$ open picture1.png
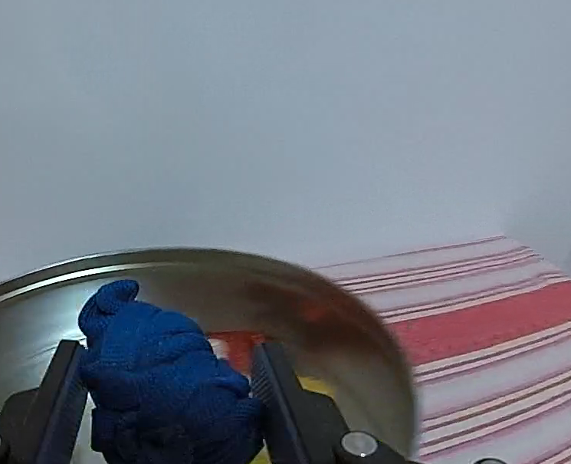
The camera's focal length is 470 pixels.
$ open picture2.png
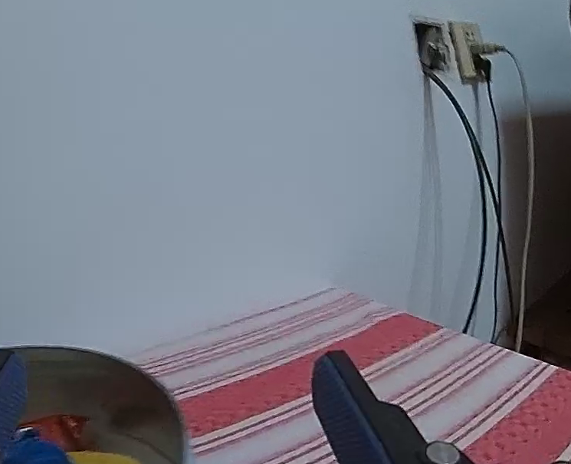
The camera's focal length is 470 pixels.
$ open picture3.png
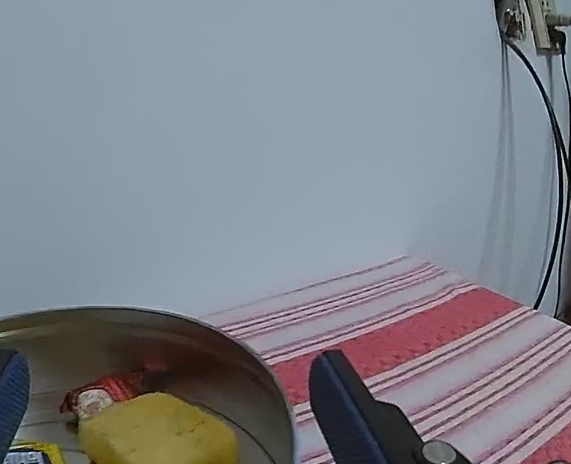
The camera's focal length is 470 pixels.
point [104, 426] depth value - 20 centimetres
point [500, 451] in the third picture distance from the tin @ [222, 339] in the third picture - 17 centimetres
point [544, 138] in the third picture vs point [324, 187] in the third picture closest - point [324, 187] in the third picture
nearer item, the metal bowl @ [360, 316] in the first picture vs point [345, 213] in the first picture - the metal bowl @ [360, 316] in the first picture
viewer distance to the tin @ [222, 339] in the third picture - 25 centimetres
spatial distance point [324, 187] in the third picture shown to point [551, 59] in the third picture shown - 47 centimetres
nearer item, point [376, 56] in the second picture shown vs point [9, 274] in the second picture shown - point [9, 274] in the second picture shown
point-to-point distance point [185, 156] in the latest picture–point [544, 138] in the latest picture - 55 centimetres
